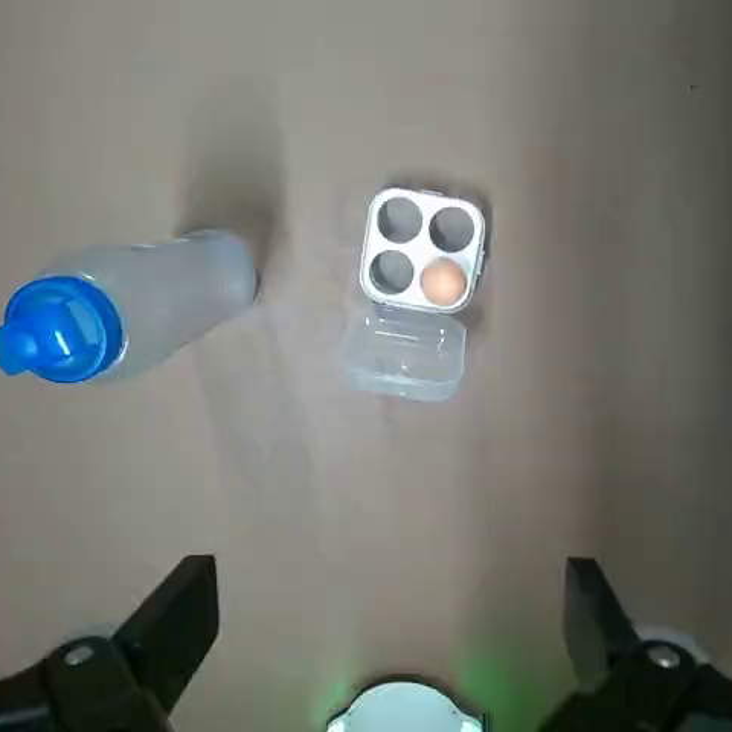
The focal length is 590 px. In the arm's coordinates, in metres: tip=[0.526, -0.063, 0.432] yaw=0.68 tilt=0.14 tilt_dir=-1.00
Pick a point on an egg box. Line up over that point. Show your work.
Egg box: at (426, 235)
Going straight down, the gripper lands at: (431, 312)
Offset right in the image ≈ -0.004 m
Offset up in the image ≈ 0.070 m
Image right, in the arm's axes = (cos(yaw), sin(yaw)) = (cos(0.68), sin(0.68)) = (0.778, 0.629)
Image up, in the arm's axes = (-sin(yaw), cos(yaw)) = (-0.629, 0.778)
Move = offset right * image right + offset up * image up = -0.004 * (0.778, 0.629) + 0.070 * (-0.629, 0.778) = (-0.047, 0.052) m
Goal = tip + move = (0.526, -0.063) + (-0.047, 0.052) = (0.479, -0.011) m
Length of the move = sqrt((-0.047)^2 + 0.052^2) = 0.070 m
Already lined up (within 0.02 m)? 0.070 >= 0.02, so no
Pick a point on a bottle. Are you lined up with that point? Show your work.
Bottle: at (107, 311)
Going straight down, the gripper lands at: (431, 312)
Offset right in the image ≈ -0.187 m
Offset up in the image ≈ 0.036 m
Image right, in the arm's axes = (cos(yaw), sin(yaw)) = (cos(0.68), sin(0.68)) = (0.778, 0.629)
Image up, in the arm's axes = (-sin(yaw), cos(yaw)) = (-0.629, 0.778)
Move = offset right * image right + offset up * image up = -0.187 * (0.778, 0.629) + 0.036 * (-0.629, 0.778) = (-0.168, -0.090) m
Goal = tip + move = (0.526, -0.063) + (-0.168, -0.090) = (0.358, -0.153) m
Length of the move = sqrt((-0.168)^2 + (-0.090)^2) = 0.191 m
Lined up (within 0.02 m)? 0.191 >= 0.02, so no
